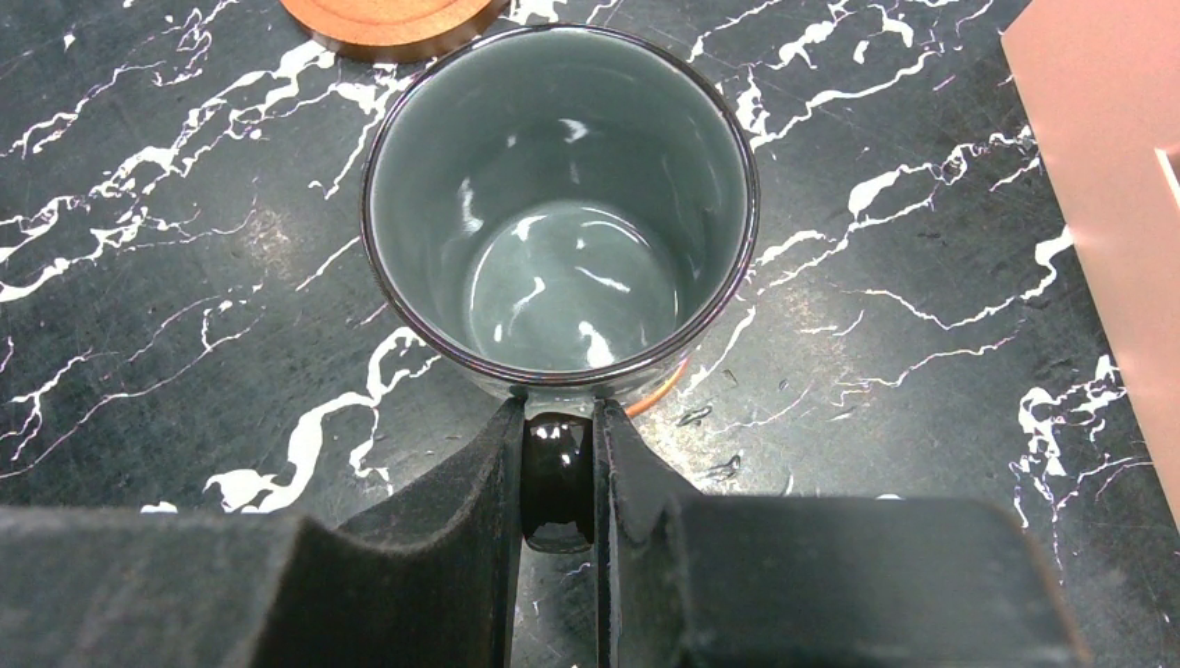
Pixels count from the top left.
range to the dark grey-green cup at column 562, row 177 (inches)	7.0
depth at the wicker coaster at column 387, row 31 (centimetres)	24.6
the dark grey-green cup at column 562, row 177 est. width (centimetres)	8.9
